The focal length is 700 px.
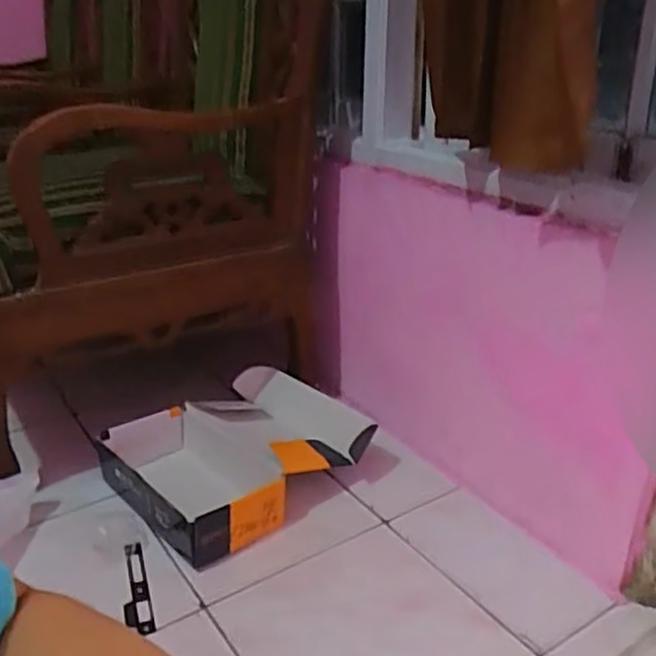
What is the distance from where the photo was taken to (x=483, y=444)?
3.930 ft

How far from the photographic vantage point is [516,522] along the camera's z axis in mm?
1085

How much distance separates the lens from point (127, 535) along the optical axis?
1.022 m

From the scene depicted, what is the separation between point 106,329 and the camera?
1.120 m

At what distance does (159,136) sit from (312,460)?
59.3 centimetres

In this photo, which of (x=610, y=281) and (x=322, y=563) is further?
(x=322, y=563)

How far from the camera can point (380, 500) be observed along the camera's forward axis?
112.4 cm

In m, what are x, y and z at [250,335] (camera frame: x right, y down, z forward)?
(-0.136, 0.013, 1.220)

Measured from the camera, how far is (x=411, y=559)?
101.3 centimetres

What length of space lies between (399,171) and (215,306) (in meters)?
0.388

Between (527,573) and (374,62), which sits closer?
(527,573)

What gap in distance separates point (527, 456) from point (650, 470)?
0.209 meters

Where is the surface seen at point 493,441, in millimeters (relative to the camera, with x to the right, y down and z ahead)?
(278, 191, 1172)

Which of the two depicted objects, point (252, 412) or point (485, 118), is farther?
point (252, 412)

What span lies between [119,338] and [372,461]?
0.470 m

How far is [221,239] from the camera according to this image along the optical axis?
1.201 metres

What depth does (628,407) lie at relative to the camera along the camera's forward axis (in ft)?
3.110

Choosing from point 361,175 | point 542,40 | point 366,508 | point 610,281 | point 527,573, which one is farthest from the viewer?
point 361,175

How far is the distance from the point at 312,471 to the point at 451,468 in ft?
0.941

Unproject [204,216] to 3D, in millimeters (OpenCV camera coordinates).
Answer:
(-206, -187, 1166)

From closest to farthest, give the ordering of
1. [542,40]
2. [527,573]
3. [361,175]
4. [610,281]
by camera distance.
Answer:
[542,40] → [610,281] → [527,573] → [361,175]

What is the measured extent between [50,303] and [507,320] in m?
0.700

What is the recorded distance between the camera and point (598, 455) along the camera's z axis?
3.208ft
